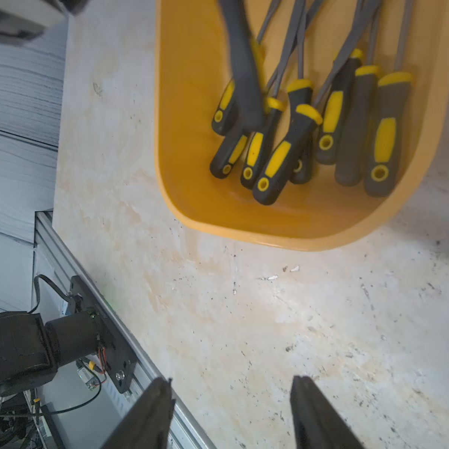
Q: How far must the end effector travel sideways and vertically to aim directly at the handles at (384, 132)?
A: right: 8.2 centimeters, up: 7.3 centimeters
Q: Is the gripper going to be short of the handles at (384, 132) even after moving 3.6 centimeters in the direction it points? True or false?
A: true
